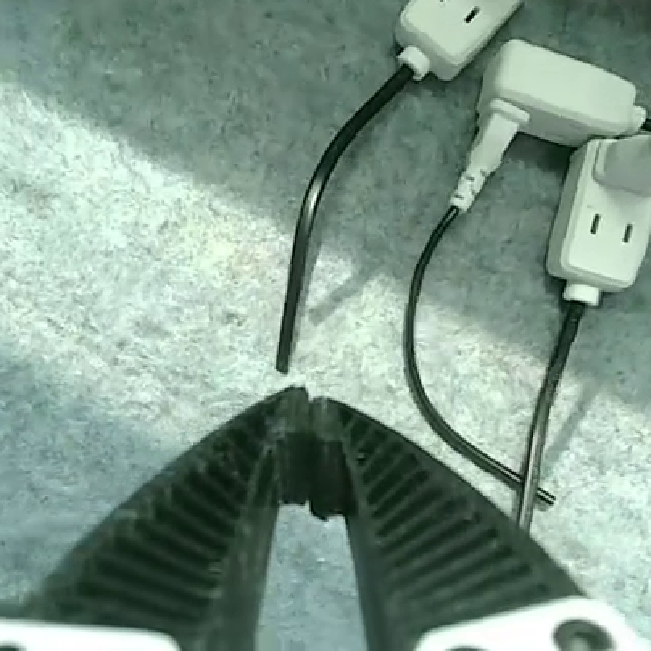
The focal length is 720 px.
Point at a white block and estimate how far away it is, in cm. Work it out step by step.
Pixel: (558, 91)
Opposite edges: (484, 73), (639, 126)
Span in the image = √((639 − 484)² + (126 − 73)²) = 164 px
Real span ≈ 5.7 cm
Depth = focal length × real span / span in the image = 720 × 5.7 / 164 = 25.0 cm
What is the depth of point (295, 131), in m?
0.26
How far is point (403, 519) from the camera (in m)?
0.09
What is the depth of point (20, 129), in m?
0.25
